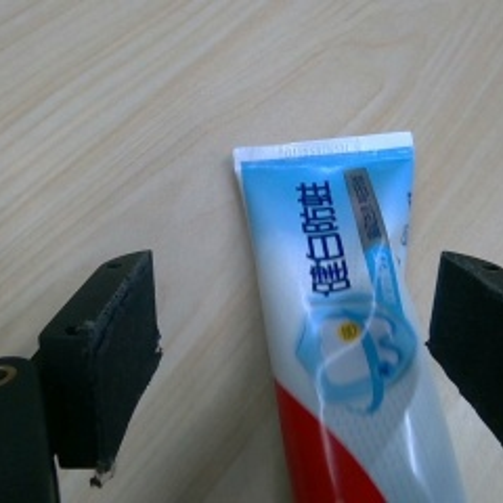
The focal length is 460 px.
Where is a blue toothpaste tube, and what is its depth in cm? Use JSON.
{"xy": [327, 187], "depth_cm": 14.1}
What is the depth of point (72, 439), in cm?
6.9
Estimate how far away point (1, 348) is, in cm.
13.1
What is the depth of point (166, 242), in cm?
14.6
